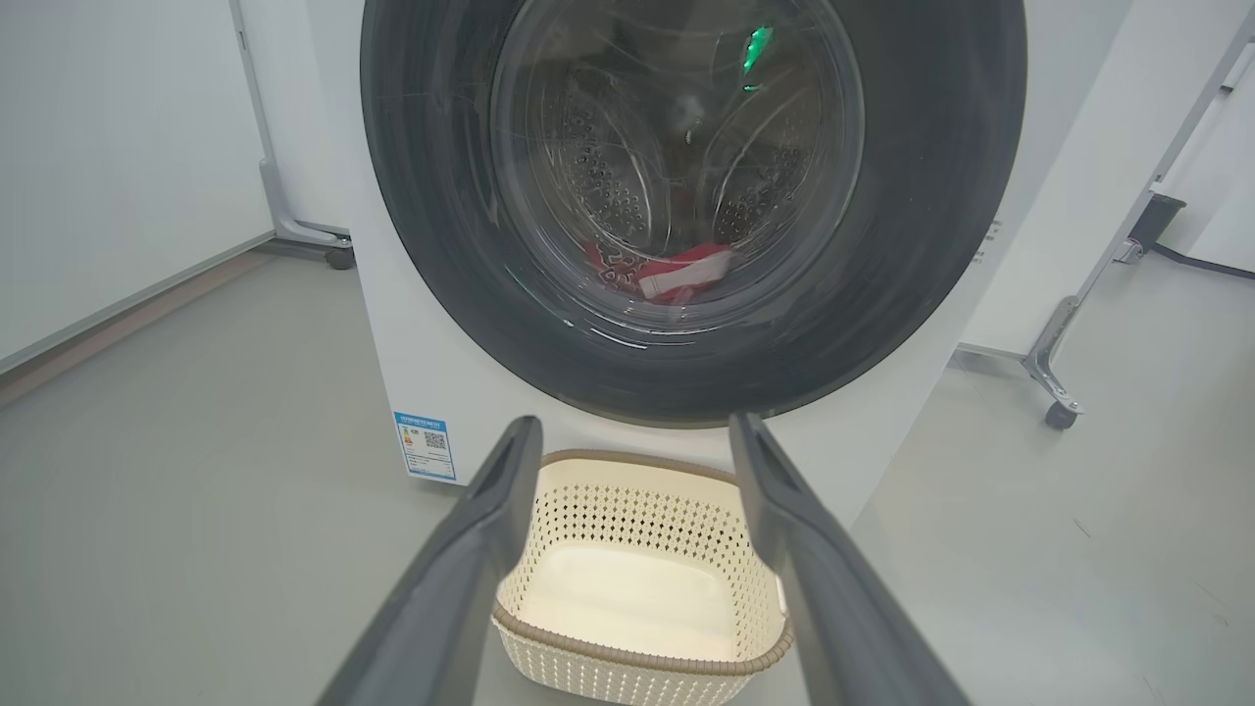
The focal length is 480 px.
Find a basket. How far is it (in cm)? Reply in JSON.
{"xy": [638, 616], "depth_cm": 46.7}
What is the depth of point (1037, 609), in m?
0.52
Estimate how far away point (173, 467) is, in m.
0.52
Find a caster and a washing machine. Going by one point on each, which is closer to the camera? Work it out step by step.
Caster: at (1061, 415), depth ≈ 79.3 cm
Washing machine: at (673, 187), depth ≈ 36.0 cm
Depths: 36.0 < 79.3
Closer to the camera: washing machine
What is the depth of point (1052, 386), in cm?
82.7
